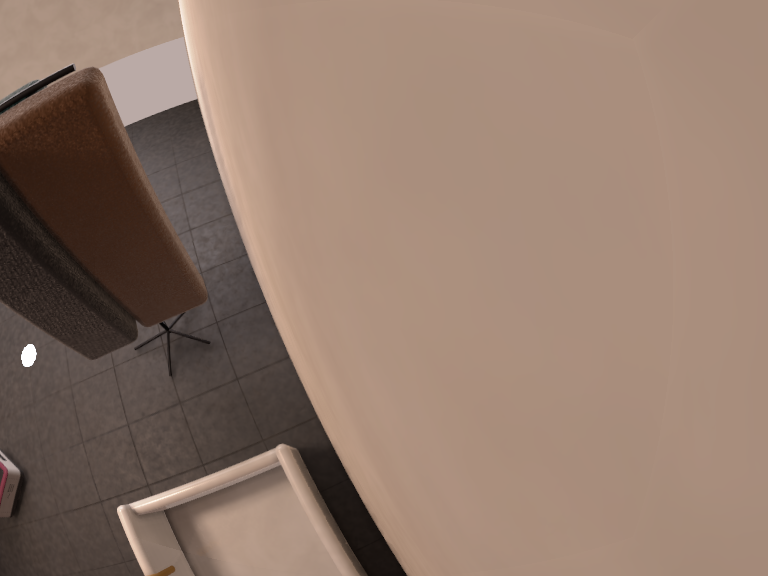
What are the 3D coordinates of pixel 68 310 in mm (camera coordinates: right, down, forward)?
(-1252, 89, 1084)

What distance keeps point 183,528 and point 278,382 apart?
1.117m

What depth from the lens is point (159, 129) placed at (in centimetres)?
307.0

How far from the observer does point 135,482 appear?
1.709 metres

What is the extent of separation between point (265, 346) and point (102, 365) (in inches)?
48.59

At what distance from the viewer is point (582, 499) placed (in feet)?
0.206

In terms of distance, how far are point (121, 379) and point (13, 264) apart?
151.3cm

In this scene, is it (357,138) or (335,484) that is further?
(335,484)

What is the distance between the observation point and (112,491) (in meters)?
1.641

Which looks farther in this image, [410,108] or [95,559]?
[95,559]

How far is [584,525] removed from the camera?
6.4 cm

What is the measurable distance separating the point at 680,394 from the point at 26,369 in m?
3.380

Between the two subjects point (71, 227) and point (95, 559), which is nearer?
point (71, 227)

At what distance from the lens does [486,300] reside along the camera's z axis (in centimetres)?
7.3

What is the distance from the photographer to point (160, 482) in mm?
1748

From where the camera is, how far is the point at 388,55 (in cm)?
6.8

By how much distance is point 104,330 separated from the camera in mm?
1316

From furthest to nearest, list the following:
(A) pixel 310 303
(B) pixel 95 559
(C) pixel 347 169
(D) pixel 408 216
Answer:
(B) pixel 95 559
(A) pixel 310 303
(C) pixel 347 169
(D) pixel 408 216

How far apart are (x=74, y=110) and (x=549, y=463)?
1156 millimetres

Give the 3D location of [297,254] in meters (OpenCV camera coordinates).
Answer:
(-0.068, -0.026, 0.282)

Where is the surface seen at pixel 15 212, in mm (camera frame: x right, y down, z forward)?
(-1099, -225, 687)

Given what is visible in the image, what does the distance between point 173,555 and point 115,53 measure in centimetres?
608.8

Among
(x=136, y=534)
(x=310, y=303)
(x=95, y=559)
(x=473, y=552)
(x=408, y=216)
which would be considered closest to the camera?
(x=408, y=216)
